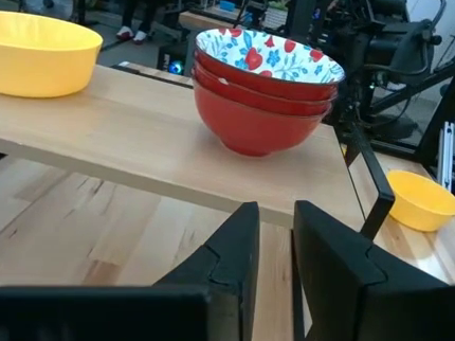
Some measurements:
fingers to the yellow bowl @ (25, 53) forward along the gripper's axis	17.3 cm
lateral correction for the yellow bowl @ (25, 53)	left
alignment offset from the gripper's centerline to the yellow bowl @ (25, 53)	left 18.0 cm and up 4.3 cm
